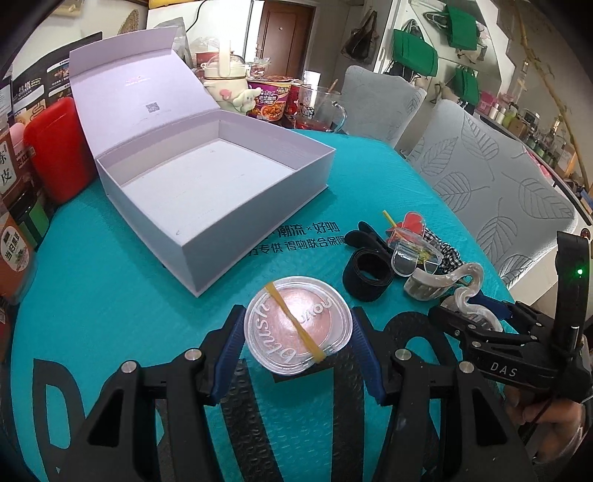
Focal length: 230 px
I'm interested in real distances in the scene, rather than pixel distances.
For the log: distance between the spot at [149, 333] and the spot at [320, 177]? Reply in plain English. About 23.8 centimetres apart.
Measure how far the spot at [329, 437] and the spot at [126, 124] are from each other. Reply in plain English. Roughly 40.1 centimetres in a straight line.
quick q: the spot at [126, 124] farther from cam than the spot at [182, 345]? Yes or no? Yes
